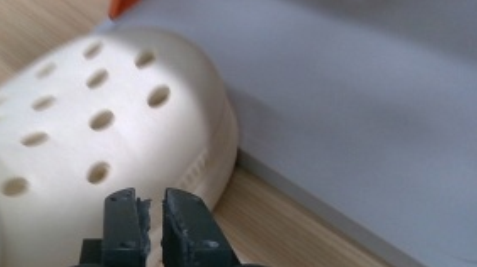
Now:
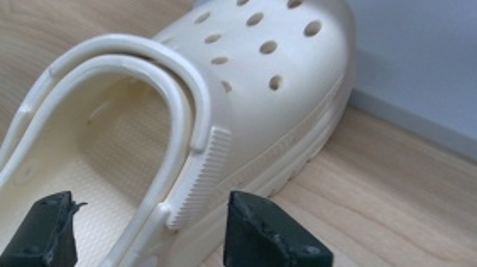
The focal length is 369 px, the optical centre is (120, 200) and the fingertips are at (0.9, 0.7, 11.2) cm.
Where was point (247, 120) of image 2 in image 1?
[41, 234]
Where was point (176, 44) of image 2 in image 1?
[3, 108]
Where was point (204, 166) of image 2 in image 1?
out of view
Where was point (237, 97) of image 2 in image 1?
[31, 200]
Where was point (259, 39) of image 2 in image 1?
[92, 108]
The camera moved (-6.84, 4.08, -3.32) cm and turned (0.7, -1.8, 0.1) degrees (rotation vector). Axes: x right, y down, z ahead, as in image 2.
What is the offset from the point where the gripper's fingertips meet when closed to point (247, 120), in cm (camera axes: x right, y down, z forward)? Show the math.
Match in image 1: (41, 234)
Lens distortion: small
Corrected for the turn = (41, 234) rotated by (-0.7, 1.8, -0.1) degrees = (53, 238)
Shift in x = 53 - 247 = -194 px
Pixels from centre = 53 - 120 = -67 px
Depth = (focal length · move right - pixels from centre · move ahead) / shift = (369 · (-6.84) - (-67) · (-3.32)) / (-194) = (-2523.96 - 222.44) / (-194) = -2746.4 / (-194) = 14.2 cm
Right of the camera = (x - centre x) · depth / focal length = (247 - 120) · 14.2 / 369 = 4.9 cm
Down from the camera = (y - centre y) · depth / focal length = (120 - 200) · 14.2 / 369 = -3.1 cm
Offset = (right, down, depth) - fingertips = (4.9, -3.1, 14.2) - (0.9, 0.7, 11.2) = (4.0, -3.8, 3.0) cm
Is that point where the fingertips would close? no
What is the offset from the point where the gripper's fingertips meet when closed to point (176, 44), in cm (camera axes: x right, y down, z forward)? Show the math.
Match in image 1: (3, 108)
Lens distortion: small
Corrected for the turn = (3, 108) rotated by (-0.7, 1.8, -0.1) degrees = (16, 114)
Shift in x = 16 - 176 = -160 px
Pixels from centre = 16 - 120 = -104 px
Depth = (focal length · move right - pixels from centre · move ahead) / shift = (369 · (-6.84) - (-104) · (-3.32)) / (-160) = (-2523.96 - 345.28) / (-160) = -2869.24 / (-160) = 17.9 cm
Right of the camera = (x - centre x) · depth / focal length = (176 - 120) · 17.9 / 369 = 2.7 cm
Down from the camera = (y - centre y) · depth / focal length = (44 - 200) · 17.9 / 369 = -7.6 cm
Offset = (right, down, depth) - fingertips = (2.7, -7.6, 17.9) - (0.9, 0.7, 11.2) = (1.8, -8.3, 6.7) cm
Is that point where the fingertips would close? no
